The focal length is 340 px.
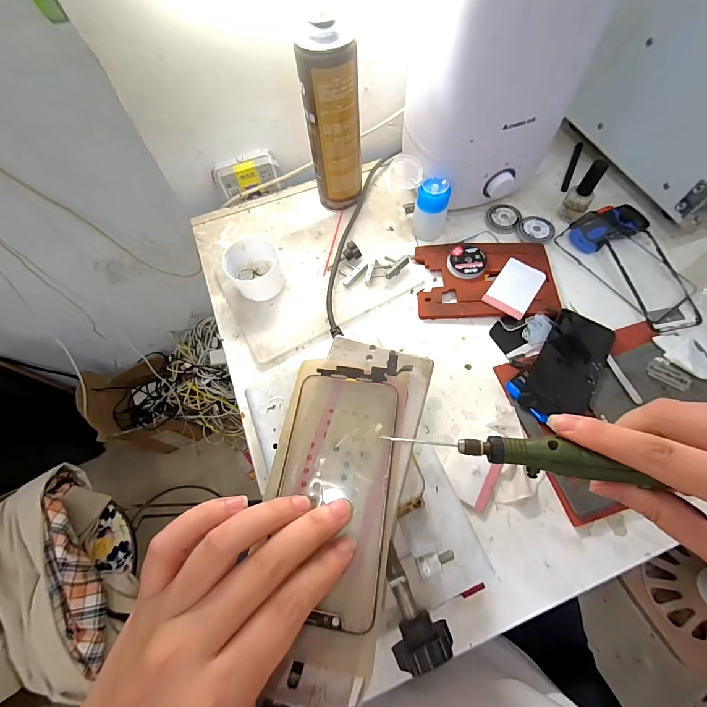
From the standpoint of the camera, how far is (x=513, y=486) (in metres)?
0.342

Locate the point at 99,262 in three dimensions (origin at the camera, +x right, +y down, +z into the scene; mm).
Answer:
(-547, -195, 740)

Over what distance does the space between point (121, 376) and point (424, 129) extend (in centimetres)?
107.0

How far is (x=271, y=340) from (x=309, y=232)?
0.573 ft

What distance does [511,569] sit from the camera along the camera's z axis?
1.043 ft

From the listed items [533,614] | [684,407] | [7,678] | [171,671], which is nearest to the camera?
[171,671]

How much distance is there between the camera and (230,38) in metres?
0.382

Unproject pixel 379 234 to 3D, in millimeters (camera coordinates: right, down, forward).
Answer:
(36, -167, 484)

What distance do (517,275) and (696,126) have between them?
242 mm

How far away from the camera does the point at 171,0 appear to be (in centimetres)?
34.3

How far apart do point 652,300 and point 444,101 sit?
34.0 cm

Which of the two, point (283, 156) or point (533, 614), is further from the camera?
point (283, 156)

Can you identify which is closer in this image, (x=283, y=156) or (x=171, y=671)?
(x=171, y=671)

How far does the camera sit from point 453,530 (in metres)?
0.259

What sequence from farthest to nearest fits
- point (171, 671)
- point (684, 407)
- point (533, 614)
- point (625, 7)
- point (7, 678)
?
point (7, 678) → point (625, 7) → point (533, 614) → point (684, 407) → point (171, 671)

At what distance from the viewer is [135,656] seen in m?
0.153

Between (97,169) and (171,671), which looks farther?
(97,169)

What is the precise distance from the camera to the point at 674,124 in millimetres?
405

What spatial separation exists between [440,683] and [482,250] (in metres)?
0.452

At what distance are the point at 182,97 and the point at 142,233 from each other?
0.376 m

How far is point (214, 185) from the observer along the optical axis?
51.5cm

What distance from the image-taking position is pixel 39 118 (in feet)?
1.680

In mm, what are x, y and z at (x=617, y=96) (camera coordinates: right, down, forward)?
(345, -335, 449)
